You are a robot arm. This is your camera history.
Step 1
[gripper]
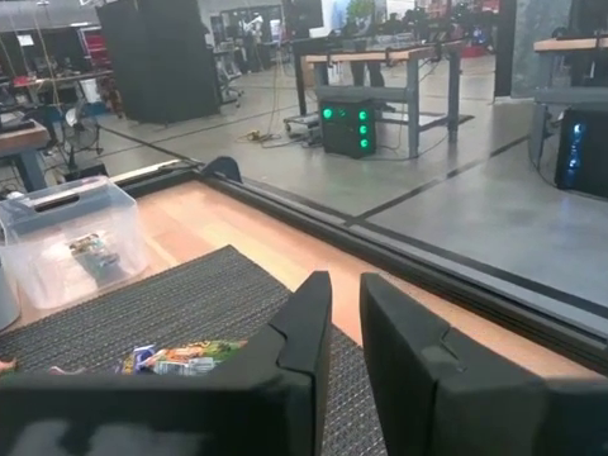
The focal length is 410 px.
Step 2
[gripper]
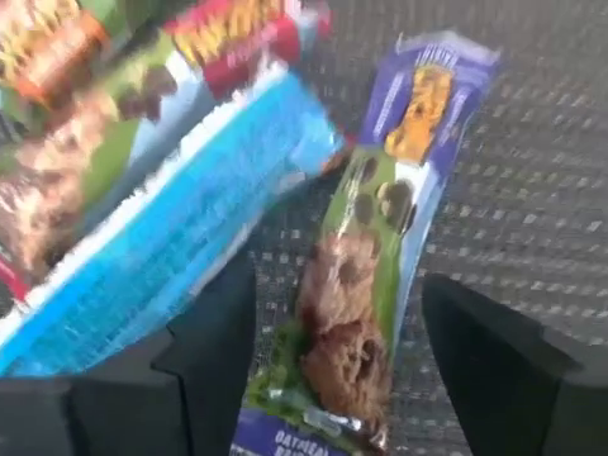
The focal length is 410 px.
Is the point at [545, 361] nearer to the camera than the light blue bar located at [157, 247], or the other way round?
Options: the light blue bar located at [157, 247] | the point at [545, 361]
the point at [545, 361]

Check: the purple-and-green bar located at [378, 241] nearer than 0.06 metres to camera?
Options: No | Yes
No

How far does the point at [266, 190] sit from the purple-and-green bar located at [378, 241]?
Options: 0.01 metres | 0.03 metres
0.03 metres

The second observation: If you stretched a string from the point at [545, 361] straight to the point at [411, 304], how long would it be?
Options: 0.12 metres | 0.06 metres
0.06 metres

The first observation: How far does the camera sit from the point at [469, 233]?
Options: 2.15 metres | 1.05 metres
2.15 metres

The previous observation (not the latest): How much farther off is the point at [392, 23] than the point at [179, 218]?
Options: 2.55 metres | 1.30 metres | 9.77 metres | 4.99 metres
2.55 metres

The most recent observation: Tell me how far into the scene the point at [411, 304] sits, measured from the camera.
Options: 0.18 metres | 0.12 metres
0.12 metres

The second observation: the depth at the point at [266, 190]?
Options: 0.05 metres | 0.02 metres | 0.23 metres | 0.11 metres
0.11 metres

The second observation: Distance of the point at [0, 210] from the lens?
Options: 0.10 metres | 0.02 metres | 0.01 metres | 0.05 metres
0.10 metres

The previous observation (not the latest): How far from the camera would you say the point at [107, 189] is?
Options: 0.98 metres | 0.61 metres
0.61 metres

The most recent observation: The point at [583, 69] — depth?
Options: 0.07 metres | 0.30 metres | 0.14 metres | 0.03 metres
0.14 metres

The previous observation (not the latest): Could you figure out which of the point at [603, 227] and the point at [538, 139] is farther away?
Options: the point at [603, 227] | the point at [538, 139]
the point at [538, 139]

